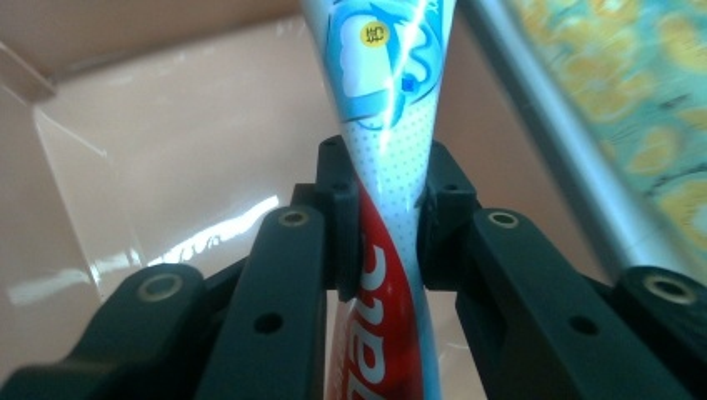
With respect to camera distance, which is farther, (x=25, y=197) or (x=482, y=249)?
(x=25, y=197)

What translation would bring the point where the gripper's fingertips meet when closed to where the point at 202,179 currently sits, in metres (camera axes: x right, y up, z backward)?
(-0.081, 0.006, -0.074)

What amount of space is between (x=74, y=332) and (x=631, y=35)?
326mm

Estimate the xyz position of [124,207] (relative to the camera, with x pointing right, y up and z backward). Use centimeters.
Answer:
(-10.9, -0.3, -17.1)

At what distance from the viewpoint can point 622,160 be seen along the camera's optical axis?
0.771ft

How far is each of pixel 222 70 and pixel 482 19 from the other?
0.604 feet

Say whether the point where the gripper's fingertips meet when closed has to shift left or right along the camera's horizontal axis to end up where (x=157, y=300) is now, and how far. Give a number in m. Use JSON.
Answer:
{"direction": "left", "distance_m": 0.037}

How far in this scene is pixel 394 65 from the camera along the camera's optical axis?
87mm

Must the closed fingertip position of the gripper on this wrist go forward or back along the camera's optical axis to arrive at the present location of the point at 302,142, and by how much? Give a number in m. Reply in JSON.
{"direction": "forward", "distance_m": 0.091}

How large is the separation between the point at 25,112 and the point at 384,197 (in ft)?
0.60

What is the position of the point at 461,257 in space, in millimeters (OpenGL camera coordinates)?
(26, -14, -88)

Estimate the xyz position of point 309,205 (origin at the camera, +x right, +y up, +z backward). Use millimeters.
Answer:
(-11, -1, -89)

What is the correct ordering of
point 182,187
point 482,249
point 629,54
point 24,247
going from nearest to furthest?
1. point 482,249
2. point 24,247
3. point 182,187
4. point 629,54

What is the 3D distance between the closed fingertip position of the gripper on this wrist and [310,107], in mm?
113

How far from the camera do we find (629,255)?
0.23 m

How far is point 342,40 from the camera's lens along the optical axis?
0.09 metres

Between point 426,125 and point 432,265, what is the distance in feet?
0.12

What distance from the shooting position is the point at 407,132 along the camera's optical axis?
9.0 cm

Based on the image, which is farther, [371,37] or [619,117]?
[619,117]

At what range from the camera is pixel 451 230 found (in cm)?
8.6

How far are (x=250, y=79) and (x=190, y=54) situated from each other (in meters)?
0.03

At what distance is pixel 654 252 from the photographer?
0.773ft

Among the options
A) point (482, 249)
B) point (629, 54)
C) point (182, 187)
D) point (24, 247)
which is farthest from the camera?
point (629, 54)

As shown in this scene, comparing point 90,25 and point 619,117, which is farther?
point 619,117

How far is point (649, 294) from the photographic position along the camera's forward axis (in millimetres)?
62

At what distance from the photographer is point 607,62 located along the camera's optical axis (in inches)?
8.65

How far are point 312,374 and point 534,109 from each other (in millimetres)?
253
